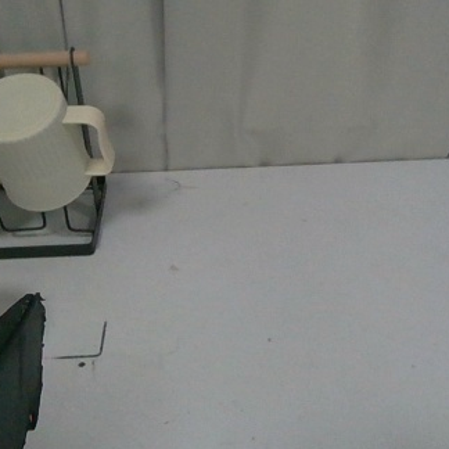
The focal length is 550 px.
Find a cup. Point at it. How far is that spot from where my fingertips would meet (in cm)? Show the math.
Where the fingertips would meet: at (244, 296), depth ≈ 10.0 cm
Cup: at (24, 124), depth ≈ 42.2 cm
Ahead = object depth - fingertip depth = 42.2 - 10.0 = 32.2 cm
Right of the fingertips ≈ -14.3 cm
Down from the fingertips ≈ -6.0 cm
Straight-line distance = √(ahead² + right² + down²) = √(32.2² + (-14.3)² + (-6.0)²) = 35.7 cm
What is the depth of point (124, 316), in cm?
45.3
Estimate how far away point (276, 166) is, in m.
0.65
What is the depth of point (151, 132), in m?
0.61
